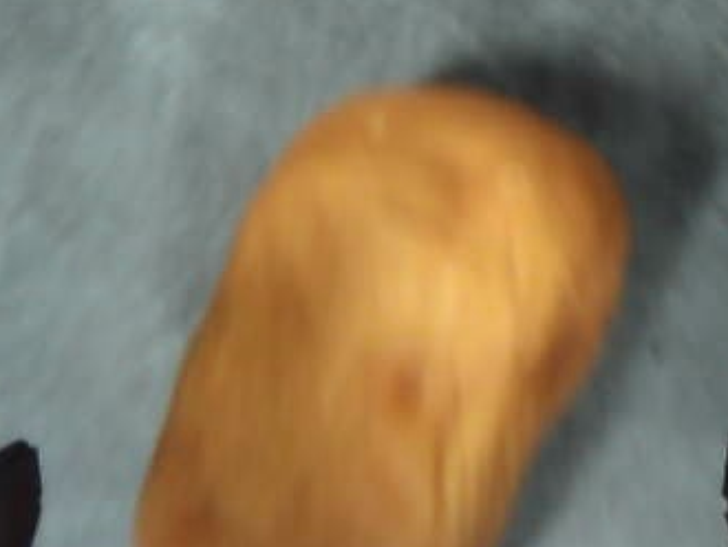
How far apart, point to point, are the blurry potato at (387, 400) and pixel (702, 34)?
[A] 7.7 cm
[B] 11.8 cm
A
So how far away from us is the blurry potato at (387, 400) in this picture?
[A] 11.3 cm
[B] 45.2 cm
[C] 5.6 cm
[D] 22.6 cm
A
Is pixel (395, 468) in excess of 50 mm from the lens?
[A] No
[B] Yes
B
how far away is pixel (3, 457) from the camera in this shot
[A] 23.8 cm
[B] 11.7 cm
B
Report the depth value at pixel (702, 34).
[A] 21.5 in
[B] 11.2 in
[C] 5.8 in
C
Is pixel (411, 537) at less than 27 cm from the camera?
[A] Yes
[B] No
A
